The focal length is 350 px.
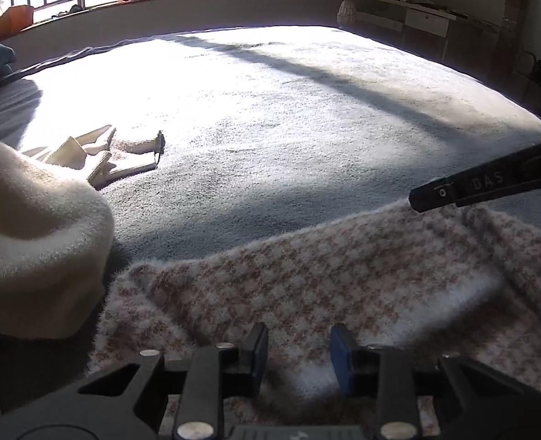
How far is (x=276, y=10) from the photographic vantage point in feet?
5.657

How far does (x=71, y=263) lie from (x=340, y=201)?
214mm

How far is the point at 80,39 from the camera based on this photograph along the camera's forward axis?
1406mm

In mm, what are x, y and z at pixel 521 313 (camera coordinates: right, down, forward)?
(174, 61, 187)

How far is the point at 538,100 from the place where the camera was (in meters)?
1.254

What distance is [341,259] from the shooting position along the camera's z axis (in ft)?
0.700

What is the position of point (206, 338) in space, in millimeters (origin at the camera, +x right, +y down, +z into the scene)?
(-32, 58, 164)

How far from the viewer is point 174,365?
92 millimetres

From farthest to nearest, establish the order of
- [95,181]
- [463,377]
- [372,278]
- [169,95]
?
[169,95] > [95,181] > [372,278] > [463,377]

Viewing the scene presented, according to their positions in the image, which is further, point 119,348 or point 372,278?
point 372,278

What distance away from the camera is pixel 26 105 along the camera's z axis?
20.34 inches

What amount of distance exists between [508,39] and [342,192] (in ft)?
6.024

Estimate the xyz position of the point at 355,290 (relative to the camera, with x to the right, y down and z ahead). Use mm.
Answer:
(50, 42, 199)

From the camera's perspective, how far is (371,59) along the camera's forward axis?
0.750 metres

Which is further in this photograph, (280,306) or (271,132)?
(271,132)

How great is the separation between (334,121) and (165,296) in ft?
1.053

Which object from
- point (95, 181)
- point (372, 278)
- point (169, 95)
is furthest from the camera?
point (169, 95)

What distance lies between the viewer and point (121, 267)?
0.225 metres

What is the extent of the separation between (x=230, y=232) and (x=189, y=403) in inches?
7.40

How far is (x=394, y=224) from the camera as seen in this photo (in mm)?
238

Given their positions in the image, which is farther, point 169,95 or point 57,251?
point 169,95

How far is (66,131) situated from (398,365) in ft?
1.557

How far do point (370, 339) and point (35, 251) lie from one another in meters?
0.223
